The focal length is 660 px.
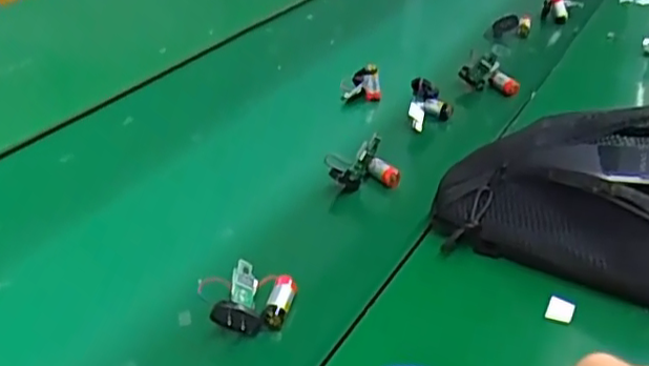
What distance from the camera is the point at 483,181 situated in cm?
49.4

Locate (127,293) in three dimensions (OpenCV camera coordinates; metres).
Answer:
(-0.146, 0.082, 0.487)

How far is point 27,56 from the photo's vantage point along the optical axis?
3.745ft

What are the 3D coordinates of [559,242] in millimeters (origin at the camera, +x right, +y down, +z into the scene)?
(160, 41, 448)

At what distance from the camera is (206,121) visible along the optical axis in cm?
69.2

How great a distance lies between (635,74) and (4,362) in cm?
71.1

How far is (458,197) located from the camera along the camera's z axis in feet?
1.641

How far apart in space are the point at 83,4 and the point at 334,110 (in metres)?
0.647

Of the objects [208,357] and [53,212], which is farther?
[53,212]

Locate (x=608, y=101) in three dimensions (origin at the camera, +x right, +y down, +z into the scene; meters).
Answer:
(0.336, -0.096, 0.776)

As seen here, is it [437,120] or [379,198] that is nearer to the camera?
[379,198]

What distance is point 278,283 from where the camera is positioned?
0.452 m

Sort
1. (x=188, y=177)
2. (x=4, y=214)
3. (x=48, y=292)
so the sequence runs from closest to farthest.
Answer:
1. (x=48, y=292)
2. (x=4, y=214)
3. (x=188, y=177)

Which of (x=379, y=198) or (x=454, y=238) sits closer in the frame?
(x=454, y=238)

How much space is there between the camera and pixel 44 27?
1135mm

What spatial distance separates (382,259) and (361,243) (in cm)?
2.4

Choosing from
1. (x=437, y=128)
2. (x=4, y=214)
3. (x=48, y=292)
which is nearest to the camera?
(x=48, y=292)

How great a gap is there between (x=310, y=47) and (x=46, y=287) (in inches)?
18.78

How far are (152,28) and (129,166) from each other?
0.593 meters

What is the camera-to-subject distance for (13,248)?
51.5 cm

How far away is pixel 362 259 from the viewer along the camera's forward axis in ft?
1.933

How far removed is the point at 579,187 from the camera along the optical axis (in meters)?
0.446

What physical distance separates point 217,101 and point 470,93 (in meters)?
0.286
